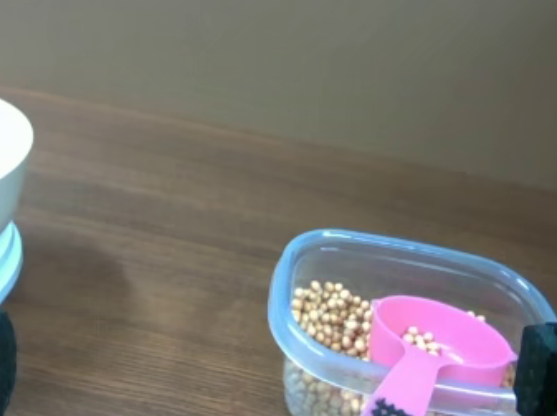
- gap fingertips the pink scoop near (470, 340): 25.3 cm
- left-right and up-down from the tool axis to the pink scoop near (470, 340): 11.1 cm to the right and 15.7 cm down
